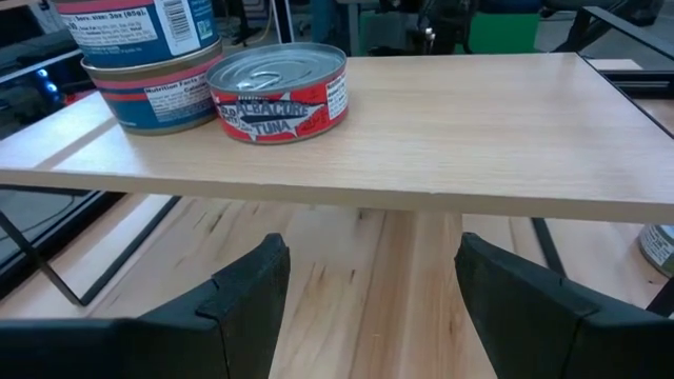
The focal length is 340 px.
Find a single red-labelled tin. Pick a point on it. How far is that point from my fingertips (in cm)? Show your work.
Where the fingertips would meet: pixel (371, 252), depth ≈ 11.0 cm
Single red-labelled tin: pixel (280, 94), depth ≈ 16.3 cm
Forward = object depth - fingertip depth = 16.3 - 11.0 = 5.3 cm
Right of the fingertips ≈ -3.8 cm
Down from the fingertips ≈ -6.6 cm
Total distance = sqrt(forward^2 + right^2 + down^2) = sqrt(5.3^2 + (-3.8)^2 + (-6.6)^2) = 9.3 cm
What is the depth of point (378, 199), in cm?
14.9
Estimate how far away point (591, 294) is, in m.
0.066
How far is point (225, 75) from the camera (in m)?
0.195
